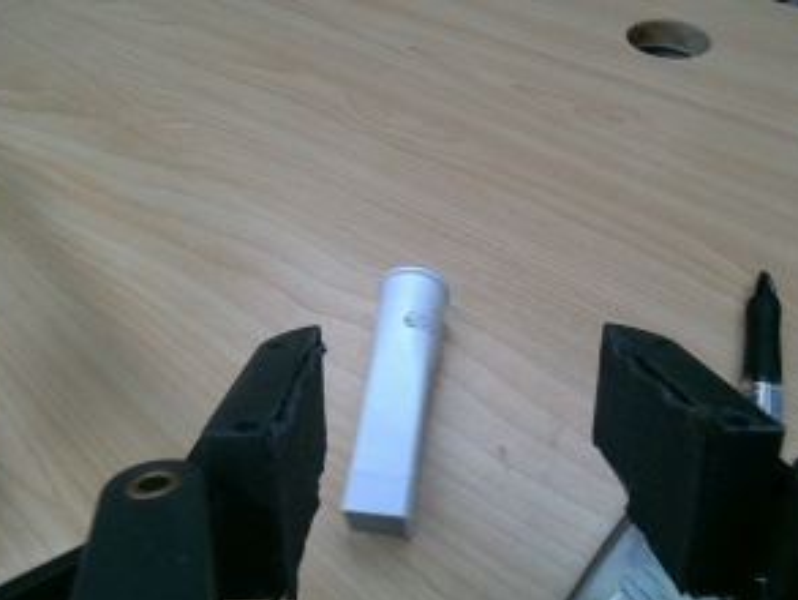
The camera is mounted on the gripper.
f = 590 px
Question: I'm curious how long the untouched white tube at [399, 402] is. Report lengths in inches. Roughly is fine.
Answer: 4

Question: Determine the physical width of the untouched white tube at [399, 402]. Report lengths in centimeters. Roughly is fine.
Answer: 2

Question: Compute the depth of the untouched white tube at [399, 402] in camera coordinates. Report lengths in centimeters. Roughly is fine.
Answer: 18

